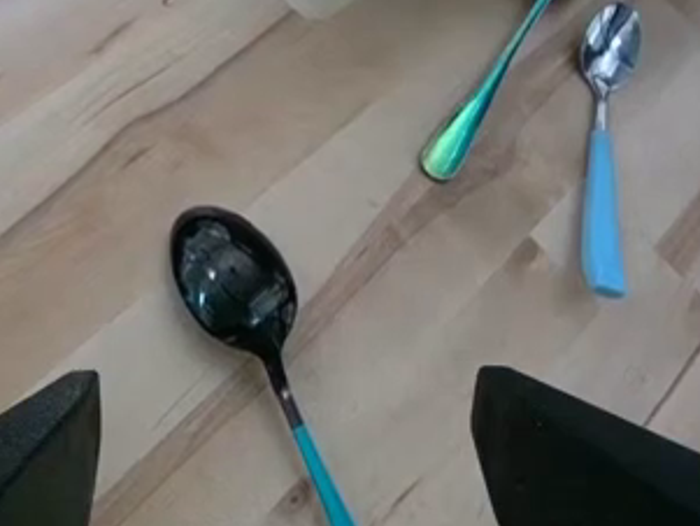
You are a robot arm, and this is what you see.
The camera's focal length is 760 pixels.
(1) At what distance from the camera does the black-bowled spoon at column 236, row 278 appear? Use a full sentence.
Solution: Seen from the camera, the black-bowled spoon at column 236, row 278 lies at a depth of 27 cm.
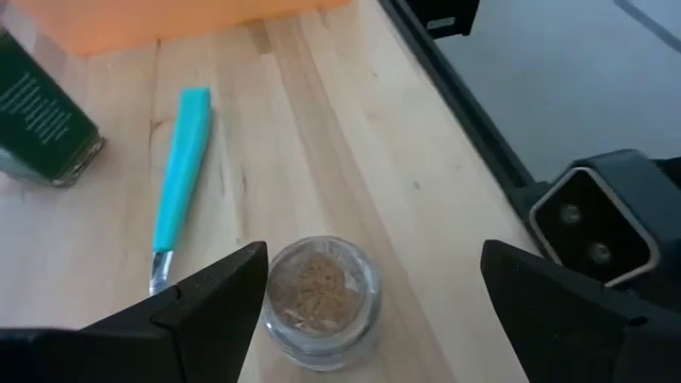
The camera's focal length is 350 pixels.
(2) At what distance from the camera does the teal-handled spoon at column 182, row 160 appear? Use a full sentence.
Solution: Seen from the camera, the teal-handled spoon at column 182, row 160 lies at a depth of 19 cm.
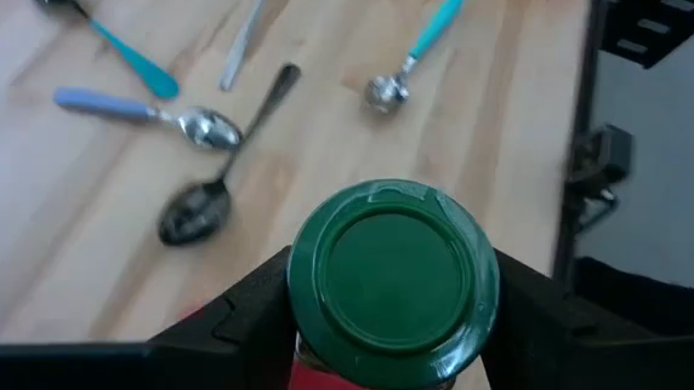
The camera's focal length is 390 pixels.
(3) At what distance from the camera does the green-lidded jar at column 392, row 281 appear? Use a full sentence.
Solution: Seen from the camera, the green-lidded jar at column 392, row 281 lies at a depth of 8 cm.
